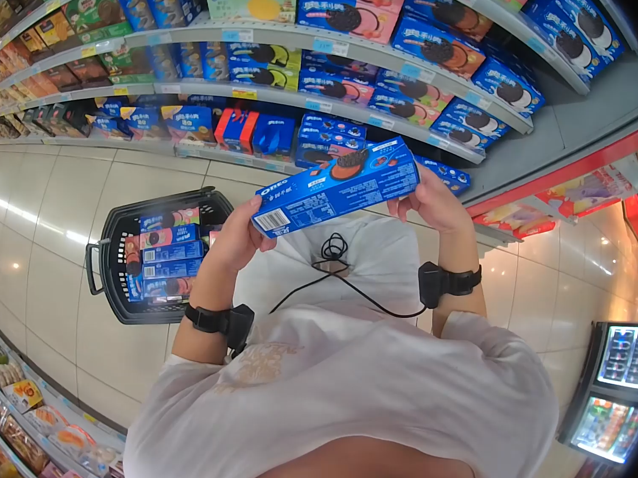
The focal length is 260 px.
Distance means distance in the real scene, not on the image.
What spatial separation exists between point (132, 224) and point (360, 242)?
0.80 metres

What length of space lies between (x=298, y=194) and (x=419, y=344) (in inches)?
8.63

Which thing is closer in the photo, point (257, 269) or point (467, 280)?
point (467, 280)

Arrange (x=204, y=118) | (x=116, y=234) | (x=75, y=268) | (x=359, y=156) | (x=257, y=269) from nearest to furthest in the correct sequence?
(x=359, y=156) → (x=257, y=269) → (x=116, y=234) → (x=204, y=118) → (x=75, y=268)

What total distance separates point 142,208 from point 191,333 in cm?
56.7

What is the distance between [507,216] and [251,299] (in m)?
1.16

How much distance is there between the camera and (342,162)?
12.24 inches

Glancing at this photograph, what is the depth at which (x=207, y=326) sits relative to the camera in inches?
13.73

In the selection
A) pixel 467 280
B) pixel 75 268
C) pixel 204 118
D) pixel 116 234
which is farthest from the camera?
pixel 75 268

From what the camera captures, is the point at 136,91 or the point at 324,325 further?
the point at 136,91

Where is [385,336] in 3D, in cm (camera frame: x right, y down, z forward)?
(7.4, 10.5, 26.2)

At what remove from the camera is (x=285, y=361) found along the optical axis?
0.25 meters

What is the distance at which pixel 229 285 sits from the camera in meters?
0.36

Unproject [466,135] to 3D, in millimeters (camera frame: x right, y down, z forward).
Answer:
(498, -336, 718)

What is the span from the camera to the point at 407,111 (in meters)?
0.71

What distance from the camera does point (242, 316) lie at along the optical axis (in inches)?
14.34

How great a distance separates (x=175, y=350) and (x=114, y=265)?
582 mm

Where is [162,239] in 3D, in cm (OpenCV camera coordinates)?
(-48.2, 0.3, 70.8)

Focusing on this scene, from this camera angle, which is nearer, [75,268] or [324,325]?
[324,325]

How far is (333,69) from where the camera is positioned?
636mm

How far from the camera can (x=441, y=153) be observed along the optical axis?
1173 mm

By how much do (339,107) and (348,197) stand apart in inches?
22.13

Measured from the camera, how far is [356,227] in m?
0.77
